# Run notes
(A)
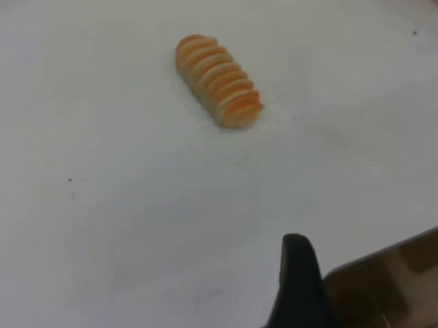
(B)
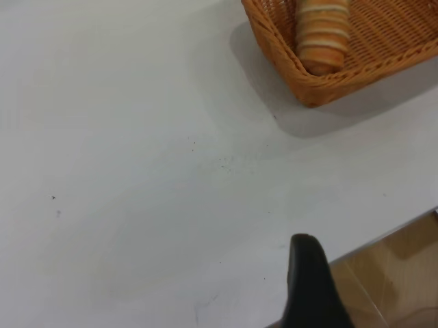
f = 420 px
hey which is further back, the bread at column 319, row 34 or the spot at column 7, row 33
Looks like the spot at column 7, row 33.
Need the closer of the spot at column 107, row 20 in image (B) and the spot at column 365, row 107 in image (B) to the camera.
The spot at column 365, row 107 in image (B) is closest.
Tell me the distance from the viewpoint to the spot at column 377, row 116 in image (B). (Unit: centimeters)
It's about 50.3cm away.
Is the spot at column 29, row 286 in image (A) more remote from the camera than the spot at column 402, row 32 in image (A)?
Nope
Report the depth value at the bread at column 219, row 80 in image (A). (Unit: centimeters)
It's about 48.7cm away.
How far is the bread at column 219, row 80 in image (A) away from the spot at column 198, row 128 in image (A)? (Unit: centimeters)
About 6.3cm, straight-line.
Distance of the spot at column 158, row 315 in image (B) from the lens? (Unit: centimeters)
40.6cm.
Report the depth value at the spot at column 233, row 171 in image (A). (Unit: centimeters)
It's roughly 47.7cm from the lens.
